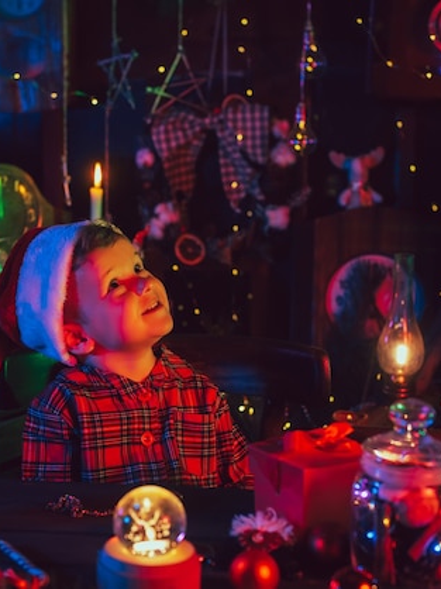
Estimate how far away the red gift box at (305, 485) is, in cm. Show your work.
Endpoints: (300, 430), (300, 536)
Physical span: about 18.0 cm
Span in the image = 536 - 430 = 106 px
Focal length: about 890 px
Depth = focal length * physical span / span in the image = 890 * 18.0 / 106 = 151.1 cm
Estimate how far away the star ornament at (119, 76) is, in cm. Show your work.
Endpoints: (132, 50), (132, 109)
Physical span: about 34.8 cm
Span in the image = 109 - 50 = 59 px
Depth = focal length * physical span / span in the image = 890 * 34.8 / 59 = 524.9 cm
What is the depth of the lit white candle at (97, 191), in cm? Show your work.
Endpoints: (96, 162), (96, 220)
Physical span: about 16.8 cm
Span in the image = 220 - 162 = 58 px
Depth = focal length * physical span / span in the image = 890 * 16.8 / 58 = 257.8 cm
